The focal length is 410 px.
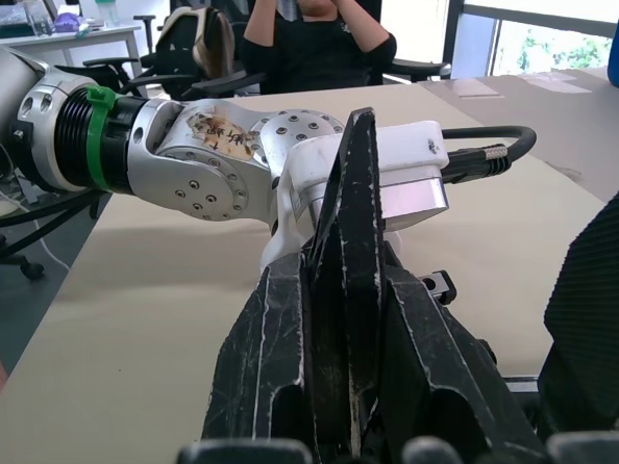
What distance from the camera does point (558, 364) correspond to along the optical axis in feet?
0.299

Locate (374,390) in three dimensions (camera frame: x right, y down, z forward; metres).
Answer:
(0.012, 0.029, 0.076)

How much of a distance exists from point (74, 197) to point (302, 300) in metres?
0.238

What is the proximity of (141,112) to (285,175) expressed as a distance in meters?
0.114

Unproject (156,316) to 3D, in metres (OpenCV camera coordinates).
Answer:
(-0.084, 0.047, 0.225)

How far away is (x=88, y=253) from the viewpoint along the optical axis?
274 millimetres

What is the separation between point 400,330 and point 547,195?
1.011 ft

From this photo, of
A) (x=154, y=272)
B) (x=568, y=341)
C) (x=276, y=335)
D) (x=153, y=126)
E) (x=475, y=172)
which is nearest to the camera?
(x=276, y=335)

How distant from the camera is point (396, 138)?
0.400ft

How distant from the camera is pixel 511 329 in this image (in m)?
0.204

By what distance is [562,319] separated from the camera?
0.276 ft

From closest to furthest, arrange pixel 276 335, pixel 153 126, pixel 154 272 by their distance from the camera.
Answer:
pixel 276 335
pixel 153 126
pixel 154 272

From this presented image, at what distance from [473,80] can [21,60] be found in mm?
616

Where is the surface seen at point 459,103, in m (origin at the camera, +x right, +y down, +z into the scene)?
(0.201, -0.173, 0.540)

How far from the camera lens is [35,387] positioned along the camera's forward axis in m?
0.187

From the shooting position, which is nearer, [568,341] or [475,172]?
[568,341]

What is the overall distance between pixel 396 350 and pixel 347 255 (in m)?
0.018

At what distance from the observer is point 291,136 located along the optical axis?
20.4cm

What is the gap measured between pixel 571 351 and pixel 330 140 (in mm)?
81

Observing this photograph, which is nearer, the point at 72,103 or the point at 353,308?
the point at 353,308

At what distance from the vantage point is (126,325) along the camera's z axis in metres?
0.220

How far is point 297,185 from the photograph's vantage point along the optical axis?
0.125m

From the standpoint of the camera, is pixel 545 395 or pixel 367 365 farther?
pixel 545 395
